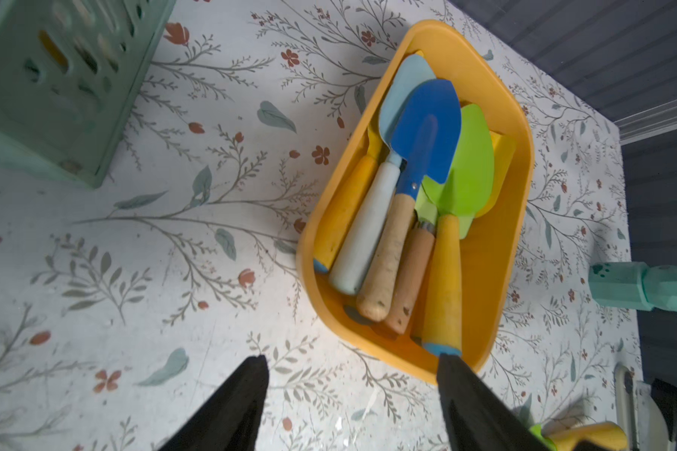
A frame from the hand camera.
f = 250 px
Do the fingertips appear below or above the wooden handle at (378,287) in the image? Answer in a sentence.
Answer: In the image, the fingertips are below the wooden handle at (378,287).
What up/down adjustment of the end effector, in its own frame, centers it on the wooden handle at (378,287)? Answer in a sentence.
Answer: In the tool frame, the vertical correction needed to align with the wooden handle at (378,287) is 21 mm down.
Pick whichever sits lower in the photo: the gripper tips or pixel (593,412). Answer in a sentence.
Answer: Pixel (593,412) is lower in the photo.
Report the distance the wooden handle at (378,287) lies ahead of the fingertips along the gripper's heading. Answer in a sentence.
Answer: Projected onto the approach axis, the distance from the fingertips to the wooden handle at (378,287) comes to 69 mm.
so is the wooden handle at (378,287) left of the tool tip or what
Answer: no
